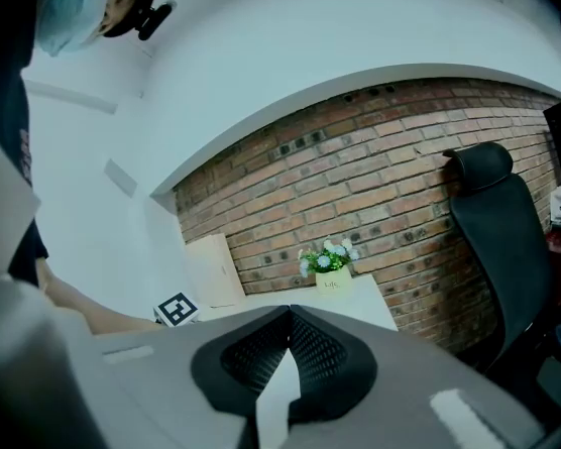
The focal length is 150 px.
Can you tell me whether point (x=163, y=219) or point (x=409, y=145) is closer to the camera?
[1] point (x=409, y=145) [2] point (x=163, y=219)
[1] point (x=409, y=145)
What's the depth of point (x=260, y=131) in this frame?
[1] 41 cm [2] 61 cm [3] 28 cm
[2] 61 cm
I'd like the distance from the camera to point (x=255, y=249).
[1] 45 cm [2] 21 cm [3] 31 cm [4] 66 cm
[4] 66 cm
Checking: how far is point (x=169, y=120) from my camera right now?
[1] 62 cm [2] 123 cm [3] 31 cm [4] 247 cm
[1] 62 cm
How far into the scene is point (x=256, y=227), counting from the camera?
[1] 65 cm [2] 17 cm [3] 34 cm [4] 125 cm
[1] 65 cm
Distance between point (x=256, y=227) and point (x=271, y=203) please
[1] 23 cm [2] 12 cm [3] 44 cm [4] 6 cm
[2] 12 cm
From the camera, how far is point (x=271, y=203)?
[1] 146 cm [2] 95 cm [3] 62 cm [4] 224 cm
[3] 62 cm
